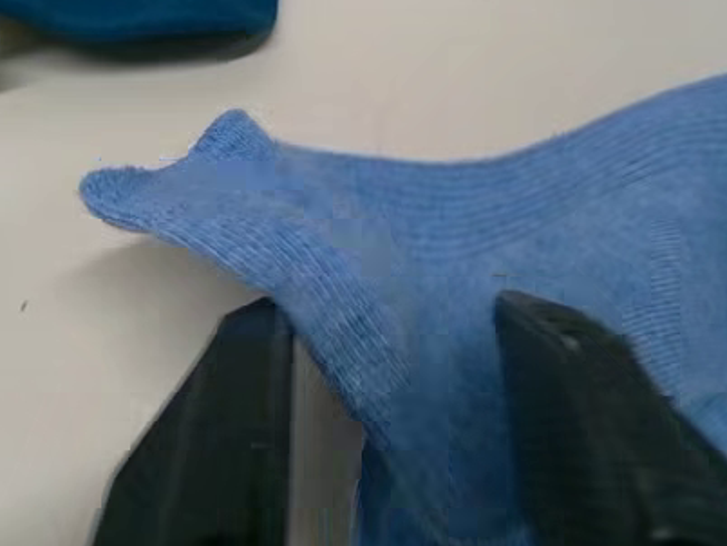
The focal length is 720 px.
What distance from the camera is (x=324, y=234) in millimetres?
102

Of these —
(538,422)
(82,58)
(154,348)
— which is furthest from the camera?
(82,58)

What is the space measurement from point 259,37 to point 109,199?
9.2 centimetres

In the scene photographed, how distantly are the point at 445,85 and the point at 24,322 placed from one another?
0.116 meters

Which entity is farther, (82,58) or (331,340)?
(82,58)

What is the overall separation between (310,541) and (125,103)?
10.7 centimetres

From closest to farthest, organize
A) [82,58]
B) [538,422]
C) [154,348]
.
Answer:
1. [538,422]
2. [154,348]
3. [82,58]

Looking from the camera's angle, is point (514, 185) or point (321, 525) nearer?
point (321, 525)

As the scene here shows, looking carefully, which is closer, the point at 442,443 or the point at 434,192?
the point at 442,443

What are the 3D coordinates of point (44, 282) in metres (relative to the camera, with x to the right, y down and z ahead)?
(-0.058, 0.002, 0.127)

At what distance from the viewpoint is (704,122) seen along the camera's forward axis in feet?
0.489

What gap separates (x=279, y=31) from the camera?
0.612 feet

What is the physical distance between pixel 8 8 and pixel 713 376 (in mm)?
155

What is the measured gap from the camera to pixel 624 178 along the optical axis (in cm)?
13.7

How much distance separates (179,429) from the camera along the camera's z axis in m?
0.069

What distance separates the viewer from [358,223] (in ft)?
0.402

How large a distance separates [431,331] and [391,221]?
0.028m

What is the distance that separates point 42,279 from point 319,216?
0.053 meters

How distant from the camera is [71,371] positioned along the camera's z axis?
118 millimetres

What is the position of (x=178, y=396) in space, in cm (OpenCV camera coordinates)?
(-1.9, 1.3, 7.4)

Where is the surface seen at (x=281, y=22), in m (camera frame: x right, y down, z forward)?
(-0.022, -0.067, 0.189)

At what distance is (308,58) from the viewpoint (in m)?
0.182

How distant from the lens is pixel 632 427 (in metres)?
0.068
